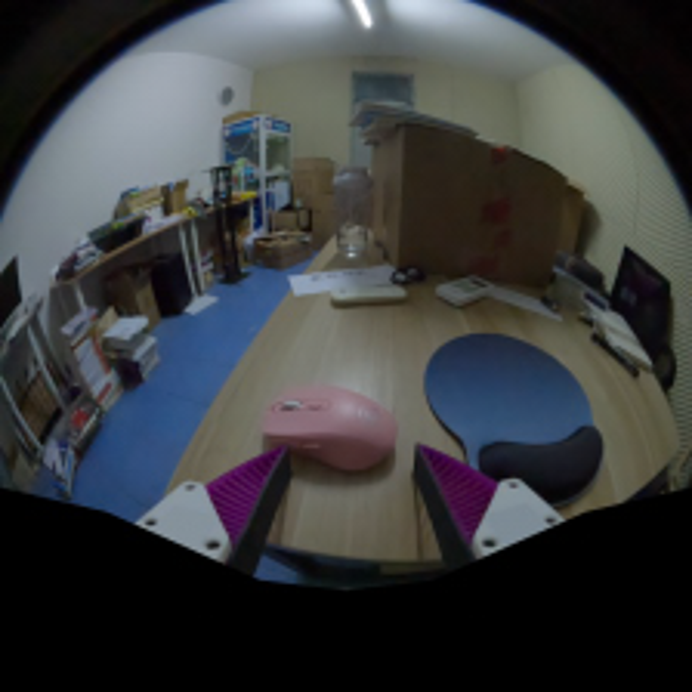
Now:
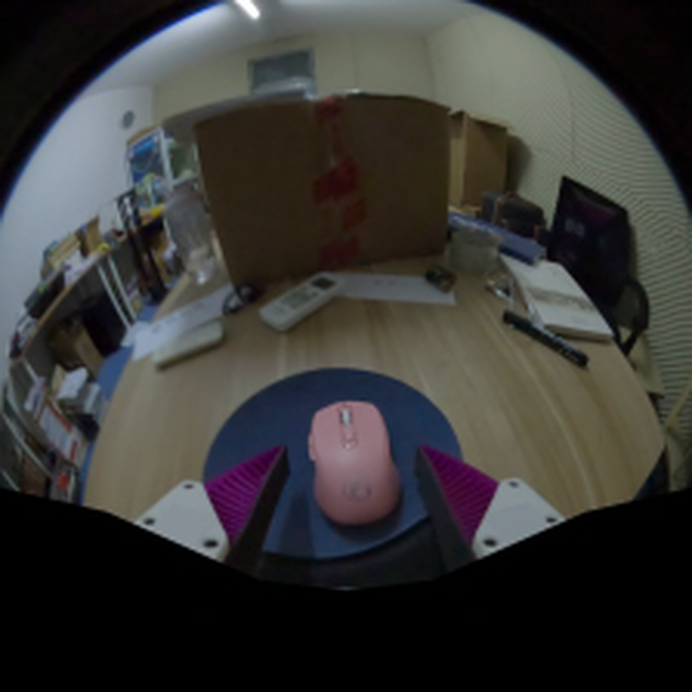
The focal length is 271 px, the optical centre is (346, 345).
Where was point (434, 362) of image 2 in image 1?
[560, 349]
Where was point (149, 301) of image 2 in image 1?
[221, 279]
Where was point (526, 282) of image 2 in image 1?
[602, 319]
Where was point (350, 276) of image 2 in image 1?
[489, 285]
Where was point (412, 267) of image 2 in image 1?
[529, 291]
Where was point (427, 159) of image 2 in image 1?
[551, 213]
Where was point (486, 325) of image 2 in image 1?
[583, 338]
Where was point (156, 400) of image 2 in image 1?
[343, 328]
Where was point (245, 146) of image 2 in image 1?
[441, 159]
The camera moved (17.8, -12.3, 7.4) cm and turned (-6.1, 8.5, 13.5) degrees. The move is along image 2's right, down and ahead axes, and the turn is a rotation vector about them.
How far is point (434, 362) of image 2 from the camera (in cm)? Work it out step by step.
Same point in image 1: (560, 349)
Lens distortion: too large to triangulate
Depth by eye ≈ 29.3 cm
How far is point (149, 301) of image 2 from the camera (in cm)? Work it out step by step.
Same point in image 1: (221, 279)
Lens distortion: too large to triangulate
Depth by eye ≈ 205.8 cm
